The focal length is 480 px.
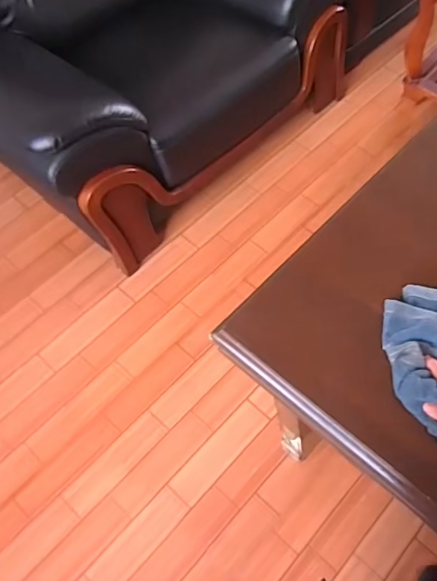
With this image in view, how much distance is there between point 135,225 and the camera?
5.461ft

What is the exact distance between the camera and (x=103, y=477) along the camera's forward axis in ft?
4.663

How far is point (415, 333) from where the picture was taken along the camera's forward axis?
0.606 metres

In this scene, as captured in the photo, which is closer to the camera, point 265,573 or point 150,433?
point 265,573

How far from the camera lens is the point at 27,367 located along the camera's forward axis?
1.692 m

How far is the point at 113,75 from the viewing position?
1752mm

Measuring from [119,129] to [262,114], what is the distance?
0.649 meters

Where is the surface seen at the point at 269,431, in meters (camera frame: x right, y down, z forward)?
(0.162, 0.424, 1.395)

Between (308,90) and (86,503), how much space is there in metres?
1.630

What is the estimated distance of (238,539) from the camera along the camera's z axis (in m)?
1.263

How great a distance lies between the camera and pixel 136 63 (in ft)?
5.863

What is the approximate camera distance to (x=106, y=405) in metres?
1.552

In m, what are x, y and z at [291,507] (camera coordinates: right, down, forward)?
(0.207, 0.602, 1.270)

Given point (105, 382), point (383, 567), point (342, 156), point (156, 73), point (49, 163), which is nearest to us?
point (383, 567)

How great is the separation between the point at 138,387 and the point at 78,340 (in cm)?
27.7

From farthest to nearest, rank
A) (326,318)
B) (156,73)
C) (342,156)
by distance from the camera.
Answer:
(342,156) → (156,73) → (326,318)

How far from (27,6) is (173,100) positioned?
0.475 metres

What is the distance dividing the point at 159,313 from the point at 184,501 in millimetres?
631

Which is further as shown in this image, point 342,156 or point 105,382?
point 342,156

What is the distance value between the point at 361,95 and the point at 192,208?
35.87 inches

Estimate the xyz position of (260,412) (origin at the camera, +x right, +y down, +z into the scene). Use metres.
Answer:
(0.138, 0.376, 1.435)

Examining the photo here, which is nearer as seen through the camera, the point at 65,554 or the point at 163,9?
the point at 65,554

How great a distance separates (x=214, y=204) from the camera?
189.6 centimetres
